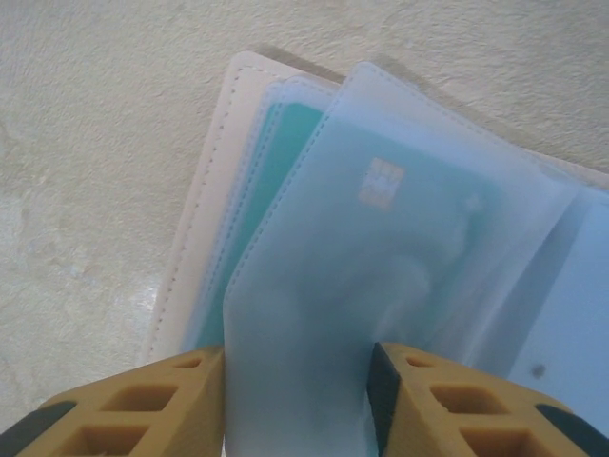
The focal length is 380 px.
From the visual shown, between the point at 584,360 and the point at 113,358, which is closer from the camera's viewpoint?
the point at 584,360

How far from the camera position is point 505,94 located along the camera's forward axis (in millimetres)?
89

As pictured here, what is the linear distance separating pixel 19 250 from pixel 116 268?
0.034 meters

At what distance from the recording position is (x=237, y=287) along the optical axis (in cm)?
9.9

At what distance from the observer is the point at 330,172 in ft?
0.306

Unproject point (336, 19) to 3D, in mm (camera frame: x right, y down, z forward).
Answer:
(9, -52, 94)

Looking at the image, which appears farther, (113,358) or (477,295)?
(113,358)

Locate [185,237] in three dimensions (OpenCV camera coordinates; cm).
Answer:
(-3.3, 0.3, 10.6)

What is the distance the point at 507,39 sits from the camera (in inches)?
3.46

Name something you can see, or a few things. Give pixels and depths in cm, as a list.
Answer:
- card holder (204, 219): 10.4 cm
- teal credit card (420, 239): 9.1 cm

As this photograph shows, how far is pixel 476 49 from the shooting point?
0.089m

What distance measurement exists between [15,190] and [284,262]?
0.287 ft

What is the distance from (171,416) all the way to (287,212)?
0.173ft

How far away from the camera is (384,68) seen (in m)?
0.093

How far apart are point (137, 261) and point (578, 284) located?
0.115 meters

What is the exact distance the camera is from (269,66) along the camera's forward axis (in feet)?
0.321

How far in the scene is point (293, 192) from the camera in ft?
0.314
